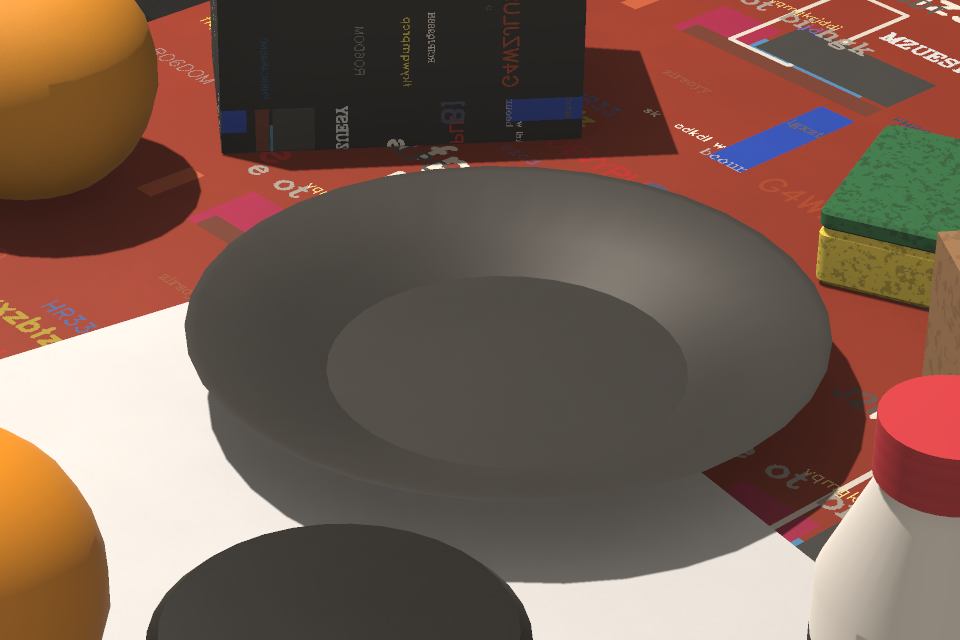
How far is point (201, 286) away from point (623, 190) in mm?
132

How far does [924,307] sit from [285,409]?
196 mm

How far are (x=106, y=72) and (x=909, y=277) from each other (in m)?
0.24

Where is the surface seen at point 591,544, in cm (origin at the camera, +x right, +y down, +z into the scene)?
(2.8, 5.6, 75.1)

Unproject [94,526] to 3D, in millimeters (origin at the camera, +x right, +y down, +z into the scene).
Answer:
(-86, 46, 665)

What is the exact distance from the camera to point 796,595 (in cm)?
73.4

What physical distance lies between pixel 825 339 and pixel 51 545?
0.25 m

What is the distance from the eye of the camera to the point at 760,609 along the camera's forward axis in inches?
28.69

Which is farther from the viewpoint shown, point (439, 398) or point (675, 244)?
point (675, 244)

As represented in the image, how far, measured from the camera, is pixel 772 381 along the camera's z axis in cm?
79.0

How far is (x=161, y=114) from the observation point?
0.95 meters

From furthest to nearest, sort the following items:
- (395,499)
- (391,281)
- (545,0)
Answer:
(545,0)
(391,281)
(395,499)

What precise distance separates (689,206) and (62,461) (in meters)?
0.20

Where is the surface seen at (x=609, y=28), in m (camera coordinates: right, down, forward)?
(0.044, -0.098, 1.010)

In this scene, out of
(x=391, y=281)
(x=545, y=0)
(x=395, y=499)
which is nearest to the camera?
(x=395, y=499)

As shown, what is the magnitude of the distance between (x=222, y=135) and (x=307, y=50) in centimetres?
3.9

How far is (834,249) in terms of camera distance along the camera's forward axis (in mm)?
857

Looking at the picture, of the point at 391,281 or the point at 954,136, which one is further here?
the point at 954,136

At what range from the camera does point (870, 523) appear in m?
0.58

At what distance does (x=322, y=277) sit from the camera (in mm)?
842

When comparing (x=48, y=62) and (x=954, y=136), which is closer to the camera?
(x=48, y=62)

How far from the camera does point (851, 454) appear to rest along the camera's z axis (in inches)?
31.11

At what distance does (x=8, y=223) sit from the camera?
0.89 m
